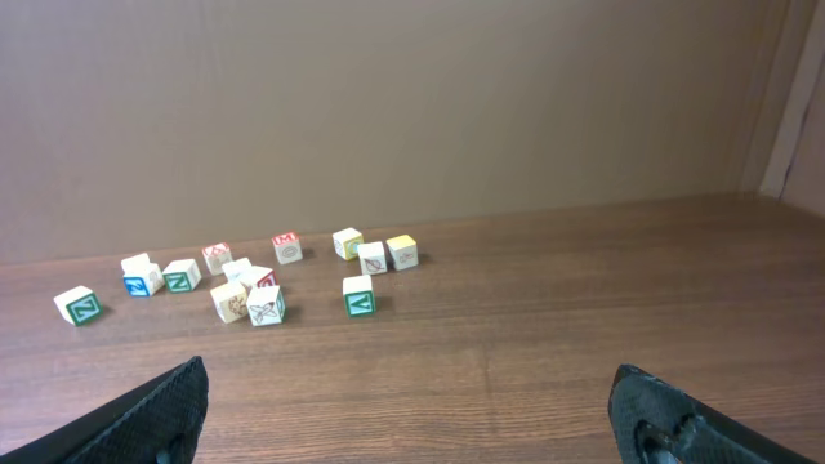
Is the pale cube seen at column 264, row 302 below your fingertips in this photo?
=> no
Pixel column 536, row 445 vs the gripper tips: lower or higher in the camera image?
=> lower
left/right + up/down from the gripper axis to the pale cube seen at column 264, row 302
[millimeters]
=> left 151 mm / down 176 mm
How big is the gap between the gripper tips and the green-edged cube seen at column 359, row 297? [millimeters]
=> 347 mm
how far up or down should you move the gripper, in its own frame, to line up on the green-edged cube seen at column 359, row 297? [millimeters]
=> down 173 mm
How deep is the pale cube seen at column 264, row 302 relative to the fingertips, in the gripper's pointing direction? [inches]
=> 11.4 in
